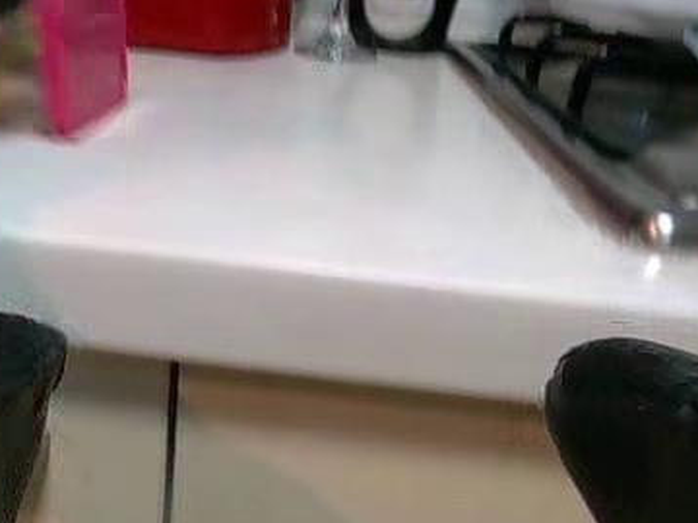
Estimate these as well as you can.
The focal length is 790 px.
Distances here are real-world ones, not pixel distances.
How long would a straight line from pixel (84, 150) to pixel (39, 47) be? 0.045 m
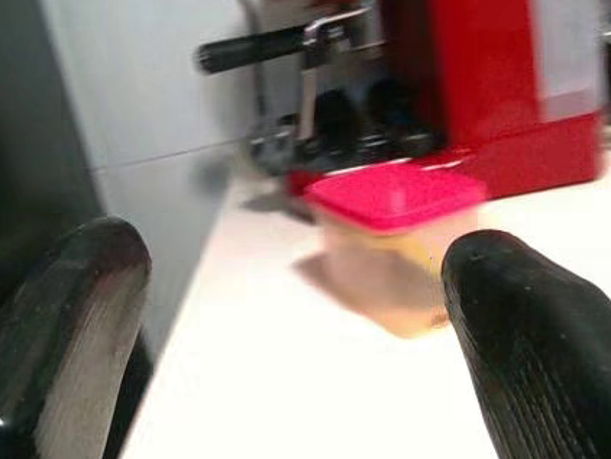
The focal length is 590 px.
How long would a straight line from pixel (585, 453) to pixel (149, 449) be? 0.236 m
